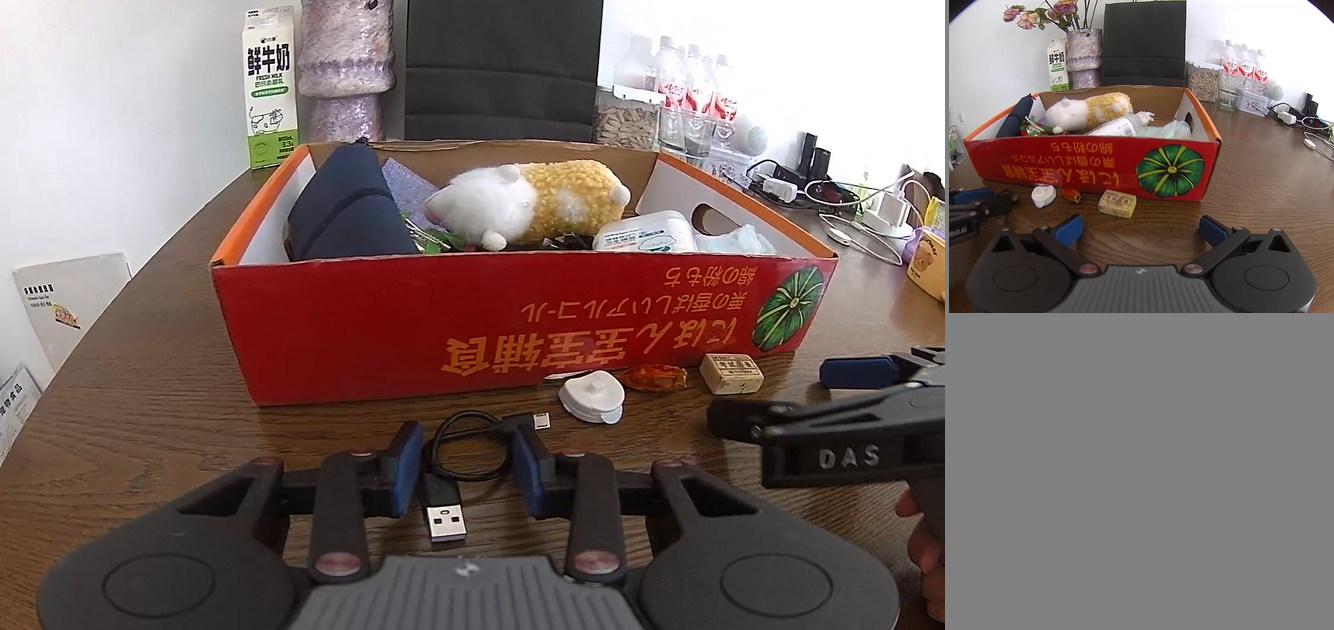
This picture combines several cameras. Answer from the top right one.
Prompt: Depth order question: does the tan wrapped block @ [1117, 203] come after the tabletop @ [1262, 183] going away from the camera?
Response: no

Prompt: Compare the depth of the surface at [1210, 126] and the surface at [1266, 101]. Which is farther?
Response: My answer is the surface at [1266, 101].

Prompt: How much is the distance from the tan wrapped block @ [1117, 203] to the surface at [1003, 177] (metres)?
Response: Roughly 0.168 metres.

